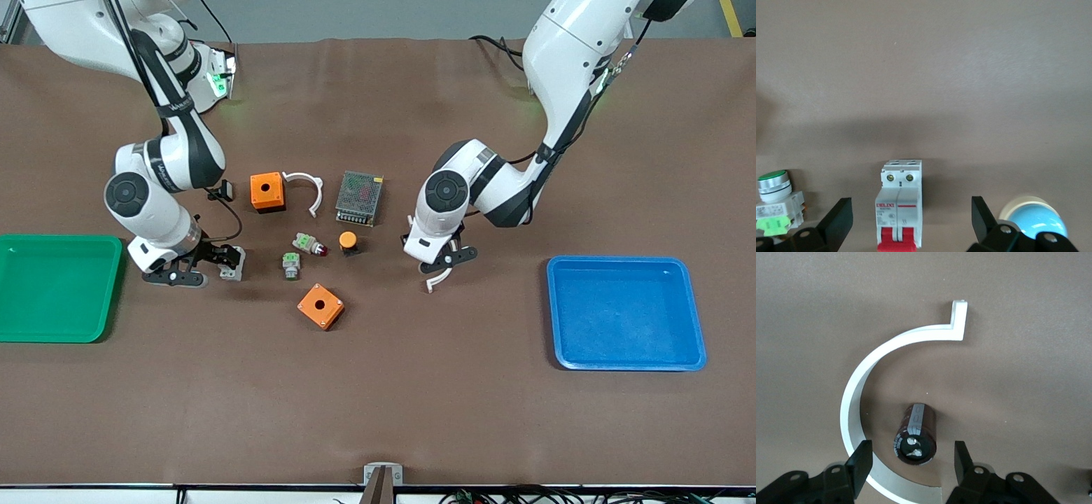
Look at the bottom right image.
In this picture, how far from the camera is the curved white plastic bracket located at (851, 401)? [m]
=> 0.154 m
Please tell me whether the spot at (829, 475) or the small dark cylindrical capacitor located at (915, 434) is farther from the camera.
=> the small dark cylindrical capacitor located at (915, 434)
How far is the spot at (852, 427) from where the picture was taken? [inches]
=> 6.5 in
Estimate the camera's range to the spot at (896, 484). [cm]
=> 18.7 cm
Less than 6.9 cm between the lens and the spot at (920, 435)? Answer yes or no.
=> no
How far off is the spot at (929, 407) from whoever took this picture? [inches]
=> 6.8 in
